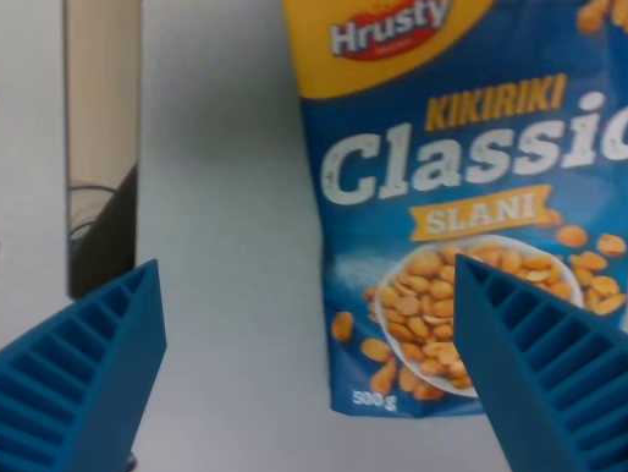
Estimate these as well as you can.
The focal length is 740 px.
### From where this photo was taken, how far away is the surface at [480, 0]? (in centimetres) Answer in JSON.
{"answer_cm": 26.9}

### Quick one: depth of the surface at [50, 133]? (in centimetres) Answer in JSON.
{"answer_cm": 32.2}

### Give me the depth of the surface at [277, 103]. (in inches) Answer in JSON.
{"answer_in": 12.5}

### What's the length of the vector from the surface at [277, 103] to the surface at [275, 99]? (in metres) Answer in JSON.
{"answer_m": 0.002}

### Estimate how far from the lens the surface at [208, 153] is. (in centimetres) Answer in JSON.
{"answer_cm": 32.7}

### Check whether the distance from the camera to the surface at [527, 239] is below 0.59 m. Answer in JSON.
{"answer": true}

